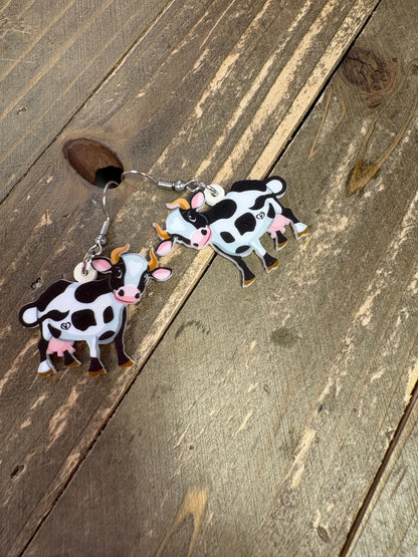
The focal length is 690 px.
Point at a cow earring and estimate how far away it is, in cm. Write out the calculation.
Position in the image: (91, 304)
Opposite edges: (39, 374), (150, 250)
Apparent span = sqrt((150 - 39)^2 + (374 - 250)^2) = 166 px
Actual span: about 4.7 cm
Depth = focal length * actual span / apparent span = 690 * 4.7 / 166 = 19.5 cm
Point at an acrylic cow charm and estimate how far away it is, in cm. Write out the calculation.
Position in the image: (232, 223)
Opposite edges: (158, 231), (302, 223)
Apparent span = sqrt((302 - 158)^2 + (231 - 223)^2) = 144 px
Actual span: about 4.3 cm
Depth = focal length * actual span / apparent span = 690 * 4.3 / 144 = 20.6 cm
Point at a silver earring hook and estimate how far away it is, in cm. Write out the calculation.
Position in the image: (175, 184)
Opposite edges: (122, 174), (216, 191)
Apparent span = sqrt((216 - 122)^2 + (191 - 174)^2) = 96 px
Actual span: about 2.9 cm
Depth = focal length * actual span / apparent span = 690 * 2.9 / 96 = 20.8 cm
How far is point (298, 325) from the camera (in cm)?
19.1
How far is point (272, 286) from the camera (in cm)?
19.6
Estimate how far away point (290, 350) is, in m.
0.190
